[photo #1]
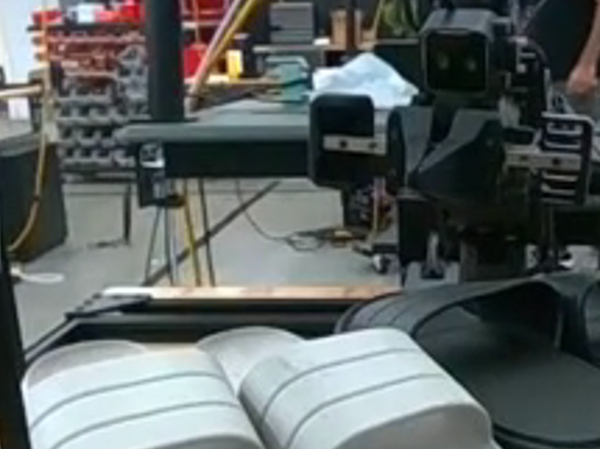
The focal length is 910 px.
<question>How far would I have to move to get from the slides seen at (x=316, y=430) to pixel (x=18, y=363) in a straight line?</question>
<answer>12 centimeters</answer>
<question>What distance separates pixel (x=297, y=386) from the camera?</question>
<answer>39 centimeters</answer>
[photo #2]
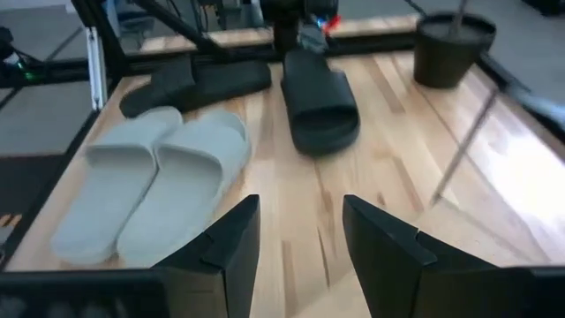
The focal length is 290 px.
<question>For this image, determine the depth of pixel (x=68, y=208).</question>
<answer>38 centimeters</answer>
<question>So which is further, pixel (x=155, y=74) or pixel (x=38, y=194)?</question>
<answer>pixel (x=155, y=74)</answer>
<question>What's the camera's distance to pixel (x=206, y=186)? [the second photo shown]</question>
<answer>36 centimeters</answer>
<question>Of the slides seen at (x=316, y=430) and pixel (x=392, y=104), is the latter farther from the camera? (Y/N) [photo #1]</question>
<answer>Y</answer>
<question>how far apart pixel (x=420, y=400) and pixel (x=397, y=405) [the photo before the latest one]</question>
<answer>1 centimeter</answer>
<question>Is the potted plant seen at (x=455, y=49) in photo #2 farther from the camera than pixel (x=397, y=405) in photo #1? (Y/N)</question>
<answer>Y</answer>
